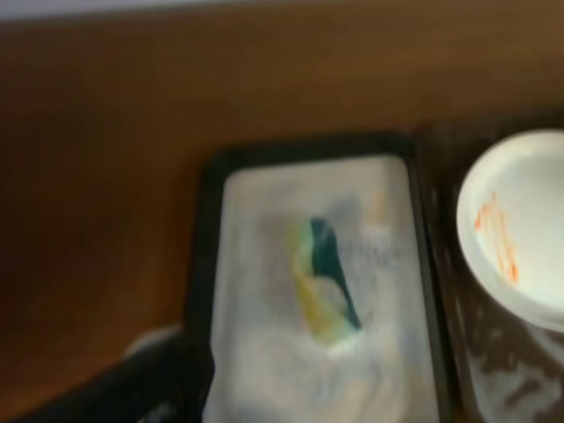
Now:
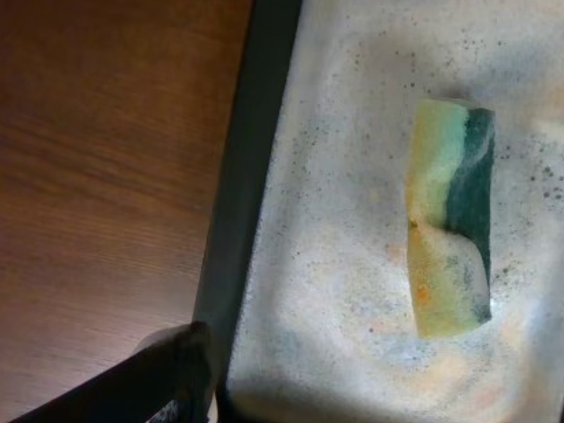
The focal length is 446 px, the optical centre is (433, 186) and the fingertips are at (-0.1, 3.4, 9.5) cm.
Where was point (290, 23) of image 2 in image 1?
[216, 222]
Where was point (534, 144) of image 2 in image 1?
[363, 238]
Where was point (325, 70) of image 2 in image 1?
[239, 240]
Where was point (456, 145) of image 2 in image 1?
[310, 236]
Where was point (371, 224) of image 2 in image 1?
[282, 314]
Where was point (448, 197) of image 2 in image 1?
[312, 260]
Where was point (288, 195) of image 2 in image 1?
[227, 315]
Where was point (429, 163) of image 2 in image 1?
[297, 247]
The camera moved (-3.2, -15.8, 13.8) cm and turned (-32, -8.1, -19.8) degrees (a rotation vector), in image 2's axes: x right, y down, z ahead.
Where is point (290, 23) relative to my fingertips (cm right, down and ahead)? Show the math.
Match in image 1: (216, 222)
Lens distortion: small
Corrected for the turn = (216, 222) rotated by (32, 8.1, 19.8) degrees = (308, -113)
Shift in y = -113 − 23 = -136 px
Pixels from centre = -113 − 186 = -299 px
Depth = (focal length × move down − pixels from centre × move ahead) ÷ shift = (446 × (-15.8) − (-299) × 13.8) ÷ (-136) = (-7046.8 − (-4126.2)) ÷ (-136) = -2920.6 ÷ (-136) = 21.5 cm
Right of the camera = (x − centre x) × depth ÷ focal length = (290 − 433) × 21.5 ÷ 446 = -6.9 cm
Down from the camera = (y − centre y) × depth ÷ focal length = (23 − 186) × 21.5 ÷ 446 = -7.9 cm
From the fingertips = (right, down, depth) − fingertips = (-6.9, -7.9, 21.5) − (-0.1, 3.4, 9.5) = (-6.8, -11.3, 12.0) cm
Between the fingers? no
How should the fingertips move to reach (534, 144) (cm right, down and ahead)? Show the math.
Match in image 1: (363, 238)
Lens distortion: small
Corrected for the turn = (363, 238) rotated by (32, 8.1, 19.8) degrees = (455, -39)
Shift in y = -39 − 144 = -183 px
Pixels from centre = -39 − 186 = -225 px
Depth = (focal length × move down − pixels from centre × move ahead) ÷ shift = (446 × (-15.8) − (-225) × 13.8) ÷ (-183) = (-7046.8 − (-3105)) ÷ (-183) = -3941.8 ÷ (-183) = 21.5 cm
Right of the camera = (x − centre x) × depth ÷ focal length = (534 − 433) × 21.5 ÷ 446 = 4.9 cm
Down from the camera = (y − centre y) × depth ÷ focal length = (144 − 186) × 21.5 ÷ 446 = -2.0 cm
From the fingertips = (right, down, depth) − fingertips = (4.9, -2.0, 21.5) − (-0.1, 3.4, 9.5) = (5.0, -5.4, 12.0) cm
Between the fingers? no
